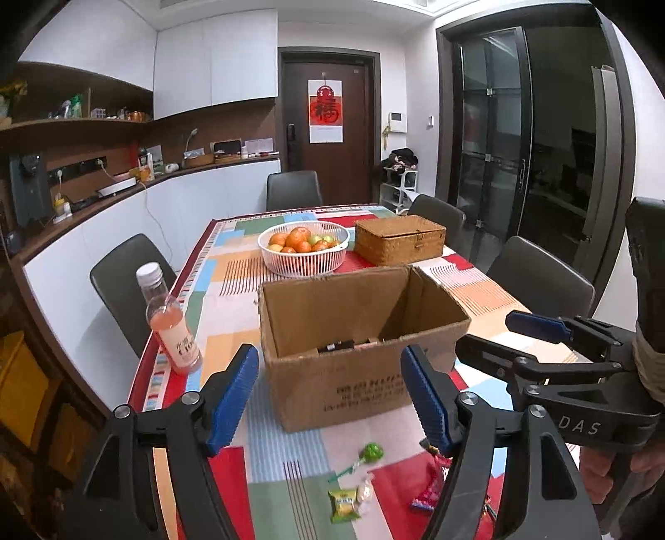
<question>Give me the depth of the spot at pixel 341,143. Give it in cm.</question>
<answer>229.5 cm.</answer>
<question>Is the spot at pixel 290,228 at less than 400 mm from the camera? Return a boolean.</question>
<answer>False</answer>
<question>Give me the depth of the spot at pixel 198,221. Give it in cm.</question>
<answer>About 188.3 cm.</answer>
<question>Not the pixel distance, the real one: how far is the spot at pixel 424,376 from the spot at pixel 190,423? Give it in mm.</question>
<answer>I'd say 88 mm.</answer>
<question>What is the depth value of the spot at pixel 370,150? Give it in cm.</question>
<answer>Close to 233.6 cm.</answer>
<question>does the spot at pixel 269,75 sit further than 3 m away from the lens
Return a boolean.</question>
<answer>False</answer>
